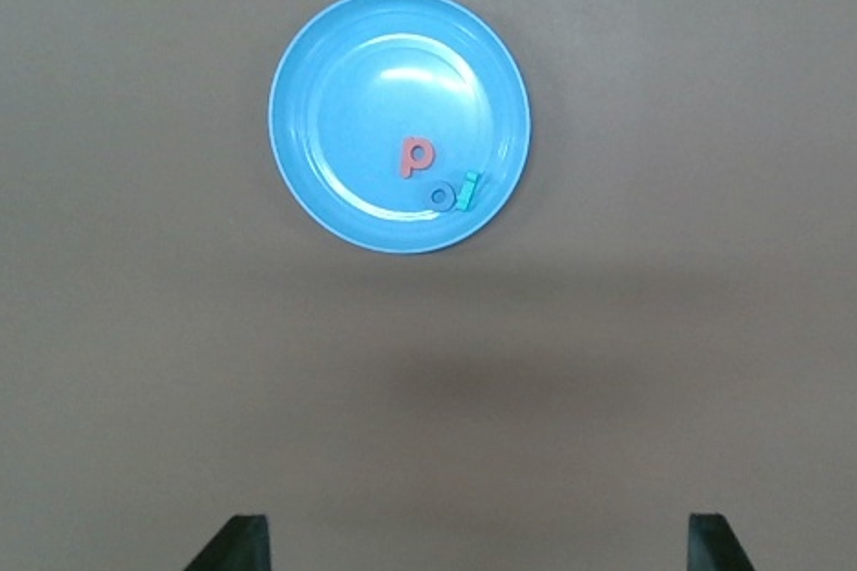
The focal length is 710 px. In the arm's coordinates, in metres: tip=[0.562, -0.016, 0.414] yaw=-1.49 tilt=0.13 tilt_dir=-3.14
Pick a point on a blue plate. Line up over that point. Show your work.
Blue plate: at (400, 125)
Spot straight below the gripper: (518, 225)
Error right in the picture ≈ -0.091 m
Error up in the picture ≈ 0.082 m
Picture right, in the arm's axes = (cos(yaw), sin(yaw)) = (cos(-1.49), sin(-1.49)) = (0.081, -0.997)
Picture up, in the arm's axes = (-sin(yaw), cos(yaw)) = (0.997, 0.081)
Move = error right * picture right + error up * picture up = -0.091 * (0.081, -0.997) + 0.082 * (0.997, 0.081) = (0.074, 0.097) m
New position = tip + move = (0.562, -0.016) + (0.074, 0.097) = (0.636, 0.081) m
Distance to move = sqrt(0.074^2 + 0.097^2) = 0.122 m
Already lined up (within 0.02 m)? 0.122 >= 0.02, so no
